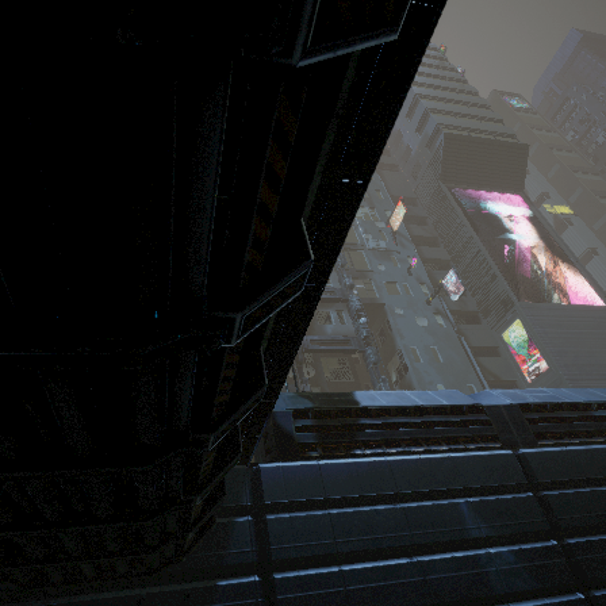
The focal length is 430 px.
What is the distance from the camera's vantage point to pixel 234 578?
6.50 metres

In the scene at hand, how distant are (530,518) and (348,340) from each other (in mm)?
17179

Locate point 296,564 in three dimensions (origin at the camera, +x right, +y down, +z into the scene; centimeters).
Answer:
(-10, 452, 701)

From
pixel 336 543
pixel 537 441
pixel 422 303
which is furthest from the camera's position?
pixel 422 303

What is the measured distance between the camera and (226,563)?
6554 mm

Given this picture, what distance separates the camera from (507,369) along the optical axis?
32309 millimetres

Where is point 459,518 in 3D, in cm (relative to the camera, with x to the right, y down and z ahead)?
(300, 419, 822)

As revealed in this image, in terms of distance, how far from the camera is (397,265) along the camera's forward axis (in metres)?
35.1

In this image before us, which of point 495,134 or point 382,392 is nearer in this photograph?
point 382,392

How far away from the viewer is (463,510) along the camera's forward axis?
27.4 feet

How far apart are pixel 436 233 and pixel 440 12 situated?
41099 millimetres

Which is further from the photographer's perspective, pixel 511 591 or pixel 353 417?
pixel 353 417

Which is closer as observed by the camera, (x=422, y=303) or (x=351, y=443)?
(x=351, y=443)

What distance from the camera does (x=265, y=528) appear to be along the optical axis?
7136 millimetres

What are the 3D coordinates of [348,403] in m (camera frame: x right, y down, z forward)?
(1.05, 2.41, 10.14)

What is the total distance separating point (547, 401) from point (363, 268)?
892 inches

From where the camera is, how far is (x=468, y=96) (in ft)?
166

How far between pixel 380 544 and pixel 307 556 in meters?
1.39

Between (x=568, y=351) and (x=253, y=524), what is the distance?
30.1m

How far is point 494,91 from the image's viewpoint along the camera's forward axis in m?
83.1

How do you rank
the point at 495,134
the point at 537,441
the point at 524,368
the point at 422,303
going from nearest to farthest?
1. the point at 537,441
2. the point at 422,303
3. the point at 495,134
4. the point at 524,368

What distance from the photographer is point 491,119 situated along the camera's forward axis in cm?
4815

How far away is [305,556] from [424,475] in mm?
3051
